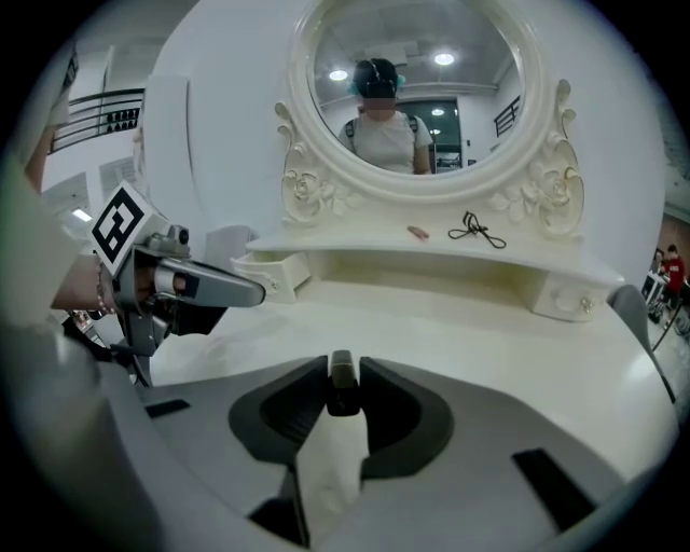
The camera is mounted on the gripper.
Question: Hey, which is nearer the camera, the point at (332, 207) or the point at (465, 185)?
Answer: Of the point at (332, 207) and the point at (465, 185), the camera is closer to the point at (465, 185).

Question: How far apart, point to point, are the point at (495, 288) and the point at (368, 199) (inches)?
Answer: A string stretched from the point at (495, 288) to the point at (368, 199) would measure 11.5 in.

Question: Do you have the drawer in sight? Answer yes or no.
Answer: Yes.

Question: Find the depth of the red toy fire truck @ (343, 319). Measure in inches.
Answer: I can't see the red toy fire truck here.

